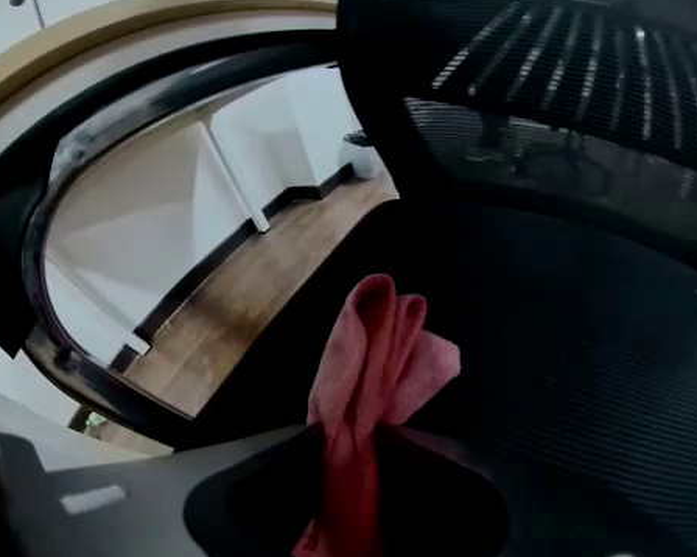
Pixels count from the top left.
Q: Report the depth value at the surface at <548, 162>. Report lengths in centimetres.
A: 17 cm
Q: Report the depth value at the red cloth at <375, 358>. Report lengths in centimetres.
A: 10 cm
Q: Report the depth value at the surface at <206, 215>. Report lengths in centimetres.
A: 110 cm
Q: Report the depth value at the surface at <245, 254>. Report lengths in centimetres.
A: 123 cm
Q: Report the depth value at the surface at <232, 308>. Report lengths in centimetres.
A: 94 cm
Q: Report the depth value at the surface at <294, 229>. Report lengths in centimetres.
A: 128 cm
